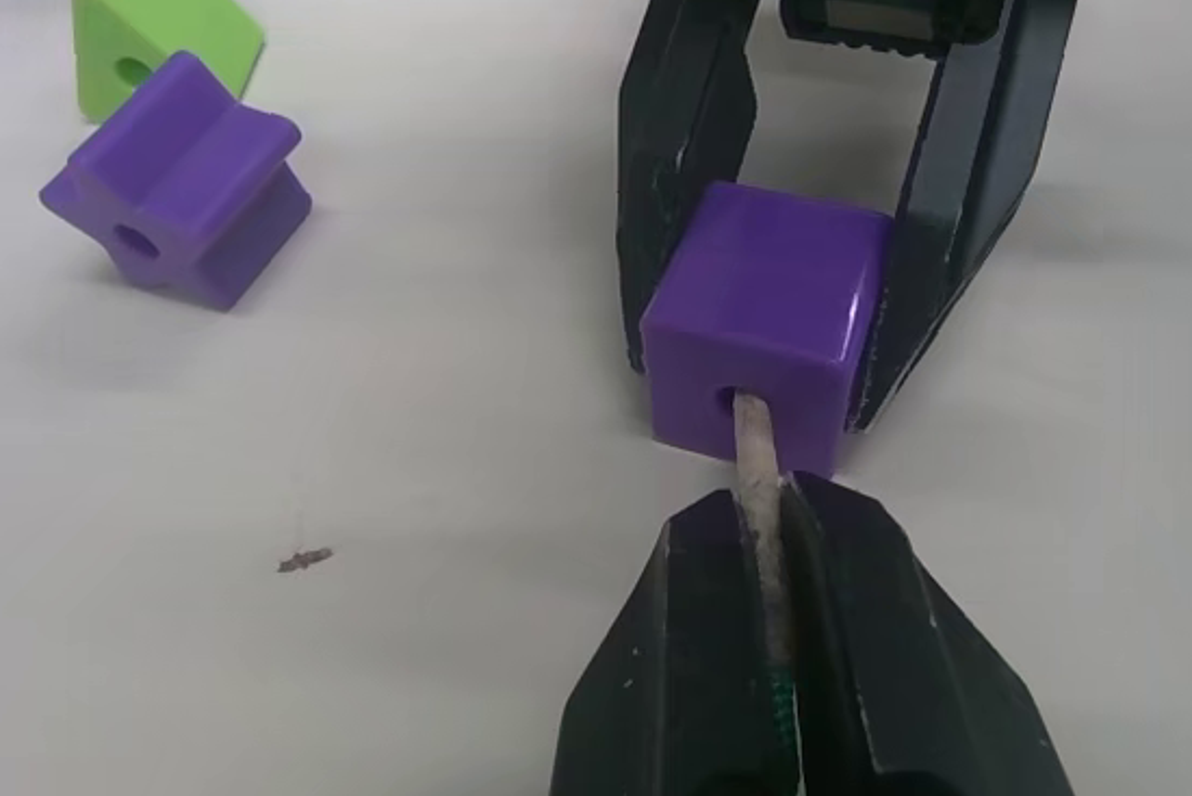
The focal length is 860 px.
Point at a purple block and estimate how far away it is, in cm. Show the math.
Pixel: (183, 185)
Opposite edges: (119, 270), (251, 109)
Size in the image = √((251 − 119)² + (270 − 109)²) = 208 px
True size ≈ 3.6 cm
Depth = focal length × true size ÷ size in the image = 860 × 3.6 ÷ 208 = 14.9 cm
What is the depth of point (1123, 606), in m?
0.113
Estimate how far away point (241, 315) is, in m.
0.148
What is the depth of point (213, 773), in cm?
10.5
